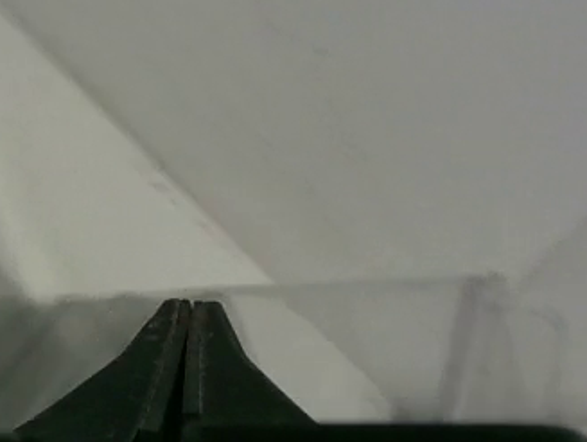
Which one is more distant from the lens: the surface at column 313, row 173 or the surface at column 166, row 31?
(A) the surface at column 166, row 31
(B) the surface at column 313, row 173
B

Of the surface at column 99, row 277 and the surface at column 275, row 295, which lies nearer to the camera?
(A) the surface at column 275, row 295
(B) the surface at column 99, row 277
B

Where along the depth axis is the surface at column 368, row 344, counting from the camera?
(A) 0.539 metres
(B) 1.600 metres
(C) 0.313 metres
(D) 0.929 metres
D

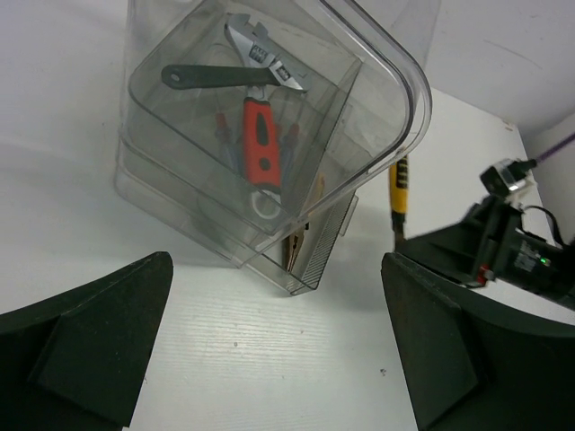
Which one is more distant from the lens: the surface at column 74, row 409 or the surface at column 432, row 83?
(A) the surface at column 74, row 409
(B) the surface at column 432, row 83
B

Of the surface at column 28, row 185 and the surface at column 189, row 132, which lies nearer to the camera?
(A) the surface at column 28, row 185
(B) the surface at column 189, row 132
B

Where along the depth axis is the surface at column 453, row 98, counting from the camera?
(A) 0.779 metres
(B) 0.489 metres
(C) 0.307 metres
A

